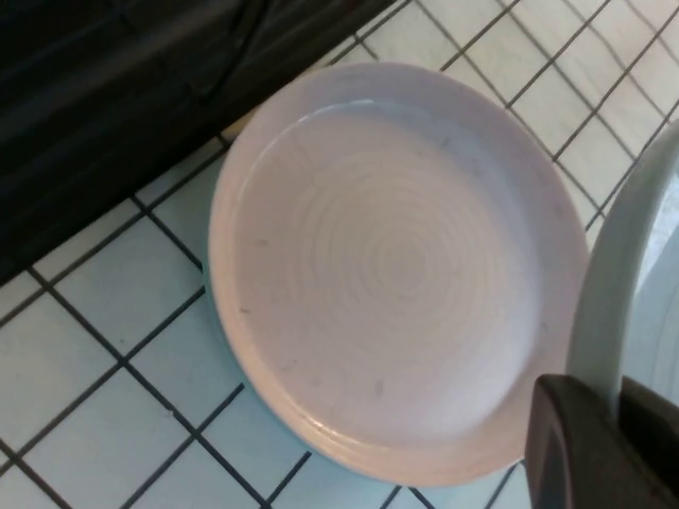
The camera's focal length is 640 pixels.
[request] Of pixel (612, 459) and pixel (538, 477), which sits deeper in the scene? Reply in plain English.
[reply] That would be pixel (538, 477).
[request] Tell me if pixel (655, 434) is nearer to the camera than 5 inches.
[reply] yes
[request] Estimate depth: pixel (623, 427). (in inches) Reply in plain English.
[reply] Roughly 4.0 inches.
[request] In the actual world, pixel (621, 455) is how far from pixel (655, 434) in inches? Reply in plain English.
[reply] Estimated: 0.5 inches.
